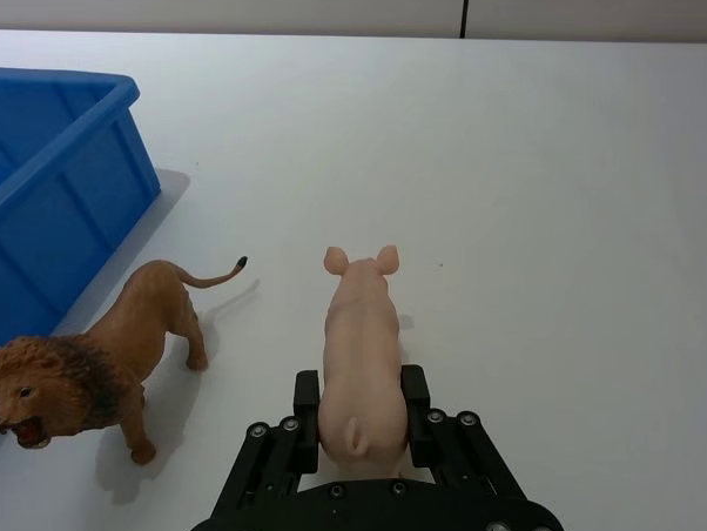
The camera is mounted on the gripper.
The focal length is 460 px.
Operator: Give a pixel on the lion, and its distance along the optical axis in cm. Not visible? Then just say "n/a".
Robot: <115, 361>, 15.6 cm
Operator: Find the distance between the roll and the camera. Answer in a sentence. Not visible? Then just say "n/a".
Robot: n/a
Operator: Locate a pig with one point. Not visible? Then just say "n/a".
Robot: <361, 336>
